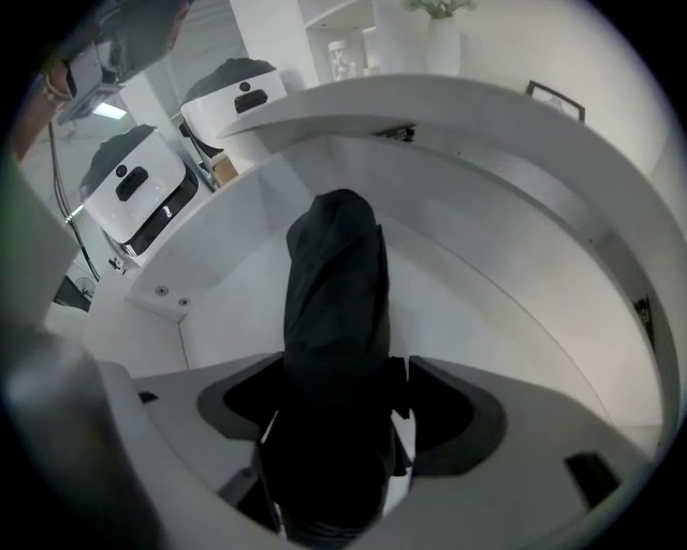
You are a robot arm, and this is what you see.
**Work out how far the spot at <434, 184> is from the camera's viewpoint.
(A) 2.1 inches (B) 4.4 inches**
(B) 4.4 inches

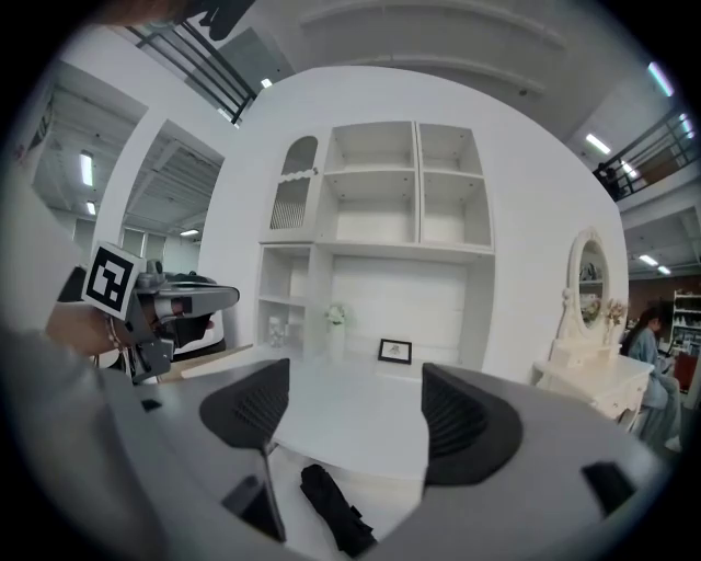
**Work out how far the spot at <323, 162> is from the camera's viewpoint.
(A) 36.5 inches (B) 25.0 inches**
(B) 25.0 inches

